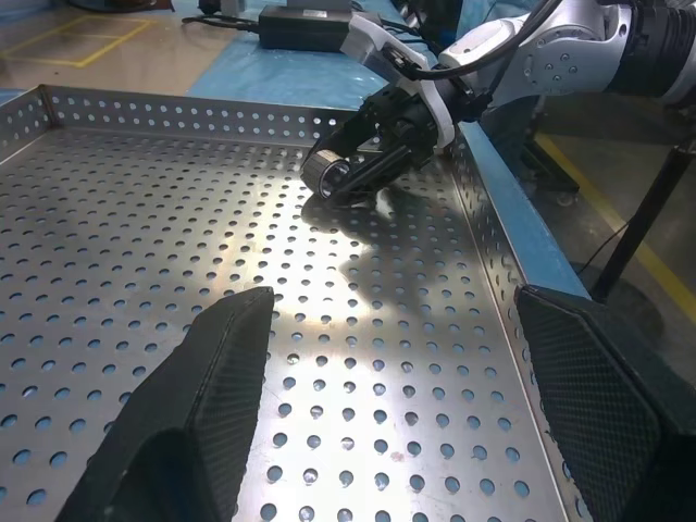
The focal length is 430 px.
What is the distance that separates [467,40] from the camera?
1.022 ft

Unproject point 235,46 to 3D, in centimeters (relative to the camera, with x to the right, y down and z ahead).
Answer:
(-18.5, -35.0, 67.6)

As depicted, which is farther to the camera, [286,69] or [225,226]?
[286,69]

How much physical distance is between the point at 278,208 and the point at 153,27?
0.63 metres

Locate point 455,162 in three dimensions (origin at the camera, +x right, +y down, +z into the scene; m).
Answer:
(0.093, -0.092, 0.384)

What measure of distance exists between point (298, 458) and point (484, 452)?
0.259 feet

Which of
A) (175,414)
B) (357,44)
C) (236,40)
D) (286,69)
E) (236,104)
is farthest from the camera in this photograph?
(236,40)

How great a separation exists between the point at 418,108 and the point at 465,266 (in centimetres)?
11.4

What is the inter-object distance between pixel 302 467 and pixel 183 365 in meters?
0.12

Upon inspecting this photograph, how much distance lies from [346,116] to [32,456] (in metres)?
0.34

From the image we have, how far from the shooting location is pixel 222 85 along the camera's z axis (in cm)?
52.2

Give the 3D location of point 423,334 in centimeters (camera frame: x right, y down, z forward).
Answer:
(3.9, 3.8, 23.1)

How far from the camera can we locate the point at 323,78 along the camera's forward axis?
22.30 inches

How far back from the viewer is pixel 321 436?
185 millimetres

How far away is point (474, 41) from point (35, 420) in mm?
344

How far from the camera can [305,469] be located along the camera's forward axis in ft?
0.57

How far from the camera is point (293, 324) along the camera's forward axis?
0.770 feet

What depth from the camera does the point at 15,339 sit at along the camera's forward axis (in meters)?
0.21

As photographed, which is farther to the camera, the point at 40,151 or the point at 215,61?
the point at 215,61

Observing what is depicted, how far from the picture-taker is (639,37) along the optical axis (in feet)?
0.94

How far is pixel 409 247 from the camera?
292 millimetres

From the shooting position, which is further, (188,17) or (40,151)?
(188,17)

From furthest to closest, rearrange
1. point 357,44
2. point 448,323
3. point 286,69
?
1. point 286,69
2. point 357,44
3. point 448,323
